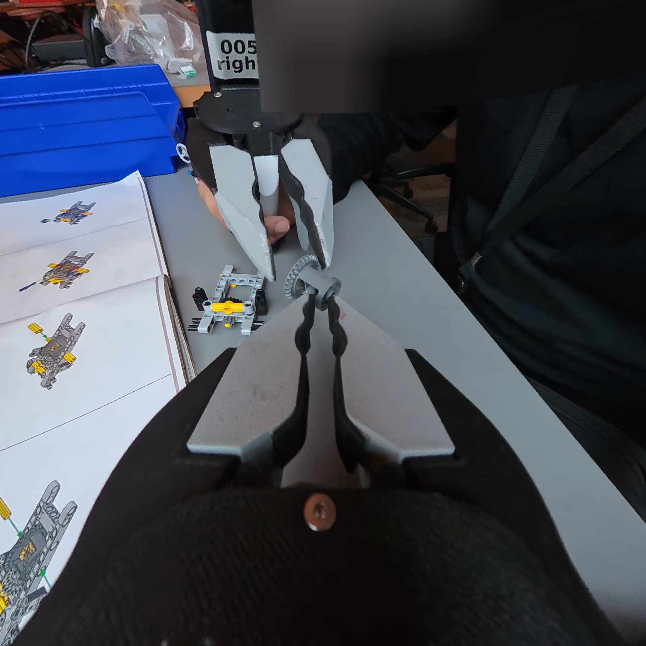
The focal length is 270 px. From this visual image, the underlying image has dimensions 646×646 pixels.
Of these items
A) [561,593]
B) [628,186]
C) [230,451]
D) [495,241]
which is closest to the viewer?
[561,593]

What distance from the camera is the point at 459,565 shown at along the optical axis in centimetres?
4.4

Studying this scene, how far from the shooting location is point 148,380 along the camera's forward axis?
191 millimetres

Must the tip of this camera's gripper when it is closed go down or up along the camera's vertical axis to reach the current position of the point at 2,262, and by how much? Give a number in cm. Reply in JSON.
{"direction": "up", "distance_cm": 4.9}

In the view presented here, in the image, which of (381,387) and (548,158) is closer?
(381,387)

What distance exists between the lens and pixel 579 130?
202 millimetres

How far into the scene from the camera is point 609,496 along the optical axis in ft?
0.487

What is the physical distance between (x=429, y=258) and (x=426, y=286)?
0.711ft

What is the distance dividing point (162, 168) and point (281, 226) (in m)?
0.312

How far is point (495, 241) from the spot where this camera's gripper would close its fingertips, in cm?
22.5

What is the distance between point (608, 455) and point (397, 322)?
253mm

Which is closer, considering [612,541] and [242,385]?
[242,385]

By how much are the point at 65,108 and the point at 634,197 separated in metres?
0.579

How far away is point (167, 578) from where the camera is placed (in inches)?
1.66

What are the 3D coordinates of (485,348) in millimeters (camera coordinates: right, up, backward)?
(126, -20, -211)

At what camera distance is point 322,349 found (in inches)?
8.41

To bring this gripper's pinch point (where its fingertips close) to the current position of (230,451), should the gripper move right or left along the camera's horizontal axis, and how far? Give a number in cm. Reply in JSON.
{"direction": "left", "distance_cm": 2.2}

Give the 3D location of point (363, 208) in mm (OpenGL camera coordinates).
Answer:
(51, 146, -346)

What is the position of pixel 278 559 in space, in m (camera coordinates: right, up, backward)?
(-0.007, -0.039, -0.044)

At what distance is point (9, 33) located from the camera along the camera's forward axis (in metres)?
2.542

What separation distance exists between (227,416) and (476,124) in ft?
1.122

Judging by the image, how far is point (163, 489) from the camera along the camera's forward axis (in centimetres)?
5.7

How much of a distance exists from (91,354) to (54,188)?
37.1cm

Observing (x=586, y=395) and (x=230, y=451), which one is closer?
(x=230, y=451)

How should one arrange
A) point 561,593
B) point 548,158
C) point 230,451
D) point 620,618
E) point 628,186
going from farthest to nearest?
point 548,158 > point 628,186 > point 620,618 > point 230,451 > point 561,593

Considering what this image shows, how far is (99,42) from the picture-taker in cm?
61.3

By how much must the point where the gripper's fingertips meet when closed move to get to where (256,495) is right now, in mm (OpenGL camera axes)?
(-13, -48, 100)
